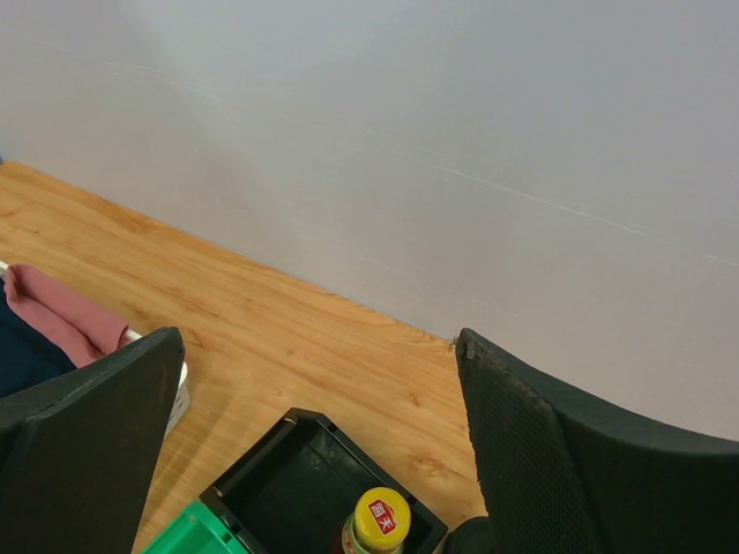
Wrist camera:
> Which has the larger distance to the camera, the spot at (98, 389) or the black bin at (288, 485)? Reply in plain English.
Between the black bin at (288, 485) and the spot at (98, 389), the one that lies farther from the camera is the black bin at (288, 485).
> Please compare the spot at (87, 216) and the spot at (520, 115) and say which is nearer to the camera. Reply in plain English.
In this photo, of the spot at (87, 216) and the spot at (520, 115), the one closer to the camera is the spot at (520, 115).
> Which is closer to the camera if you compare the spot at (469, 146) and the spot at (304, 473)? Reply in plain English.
Comparing how far the spot at (469, 146) and the spot at (304, 473) are from the camera, the nearer is the spot at (469, 146).
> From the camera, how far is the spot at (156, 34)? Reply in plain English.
The camera sees the spot at (156, 34) at a depth of 44.6 cm.
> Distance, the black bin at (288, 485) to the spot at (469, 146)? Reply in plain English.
A string stretched from the black bin at (288, 485) to the spot at (469, 146) would measure 35.4 cm.
